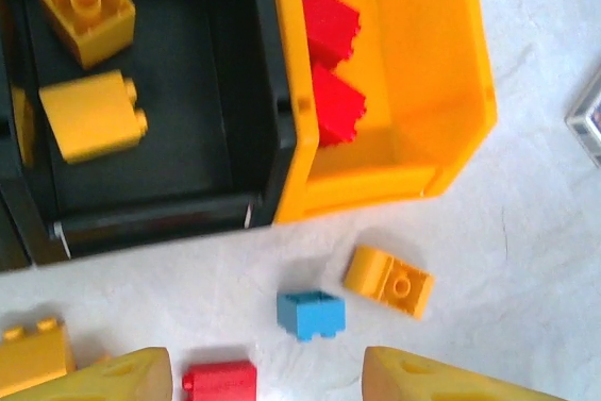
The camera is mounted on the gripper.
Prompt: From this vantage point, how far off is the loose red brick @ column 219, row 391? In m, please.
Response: around 0.241 metres

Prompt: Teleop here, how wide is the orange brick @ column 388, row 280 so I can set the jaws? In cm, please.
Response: around 3.1 centimetres

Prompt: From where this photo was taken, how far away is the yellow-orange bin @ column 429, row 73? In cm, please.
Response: around 26.1 centimetres

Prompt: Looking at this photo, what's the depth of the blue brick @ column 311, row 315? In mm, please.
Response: around 242 millimetres

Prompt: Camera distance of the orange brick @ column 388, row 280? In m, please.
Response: around 0.276 metres

